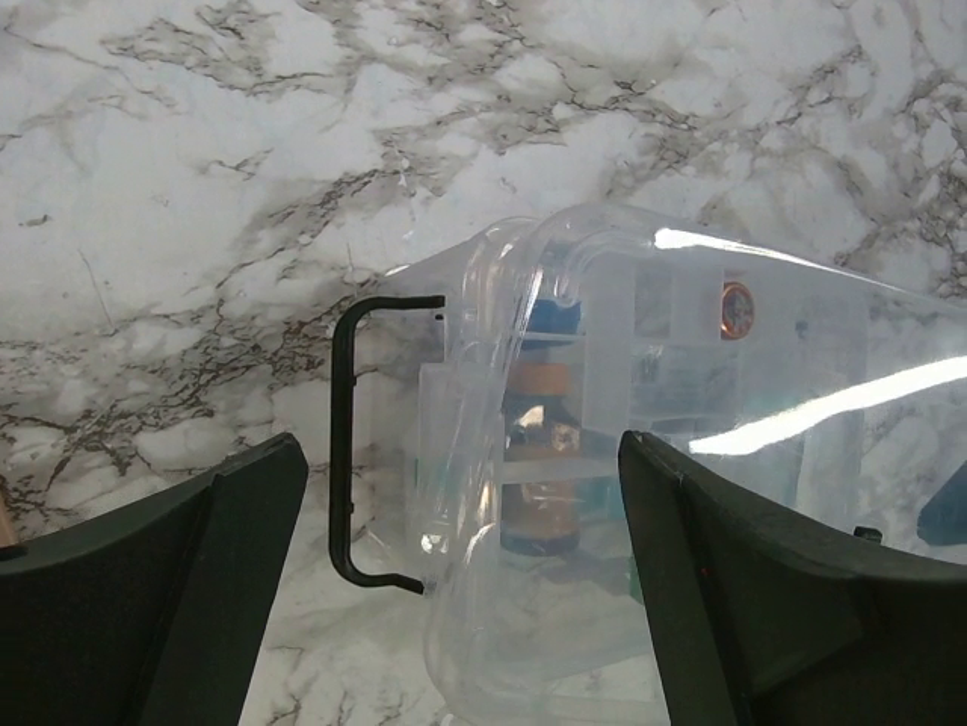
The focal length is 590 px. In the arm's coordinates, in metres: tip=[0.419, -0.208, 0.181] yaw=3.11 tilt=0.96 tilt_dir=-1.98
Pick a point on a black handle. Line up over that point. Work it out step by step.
Black handle: at (343, 454)
Spot straight below the gripper: (322, 406)
Error right in the image: about 0.010 m
Error up in the image: about -0.024 m
Image right, in the arm's axes = (cos(yaw), sin(yaw)) = (cos(3.11), sin(3.11)) = (-1.000, 0.032)
Image up, in the arm's axes = (-sin(yaw), cos(yaw)) = (-0.032, -1.000)
Move = error right * image right + error up * image up = 0.010 * (-1.000, 0.032) + (-0.024) * (-0.032, -1.000) = (-0.009, 0.024) m
Target = tip + move = (0.419, -0.208) + (-0.009, 0.024) = (0.410, -0.184) m
Distance to move = sqrt((-0.009)^2 + 0.024^2) = 0.026 m
Lined up before the move (within 0.02 m)? 0.026 >= 0.02, so no
